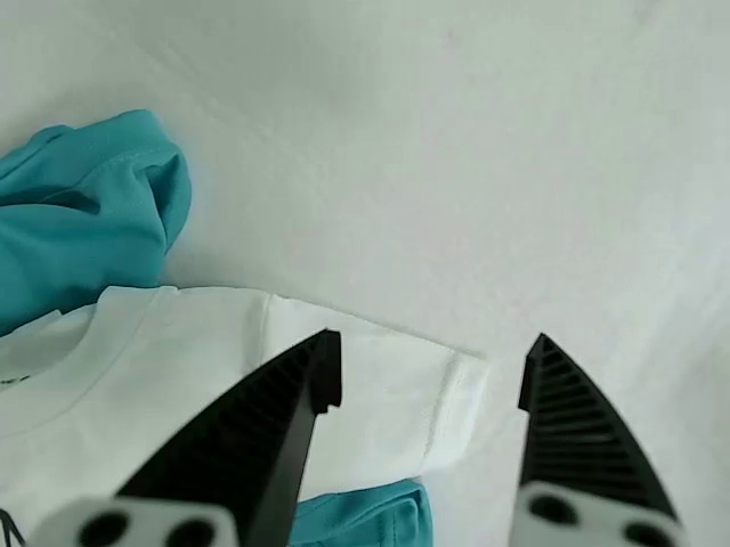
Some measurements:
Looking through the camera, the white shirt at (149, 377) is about 8.2 inches away.
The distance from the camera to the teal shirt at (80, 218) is 8.3 inches.
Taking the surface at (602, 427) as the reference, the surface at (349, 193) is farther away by 5.7 inches.
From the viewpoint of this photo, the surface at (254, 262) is 9.6 inches away.
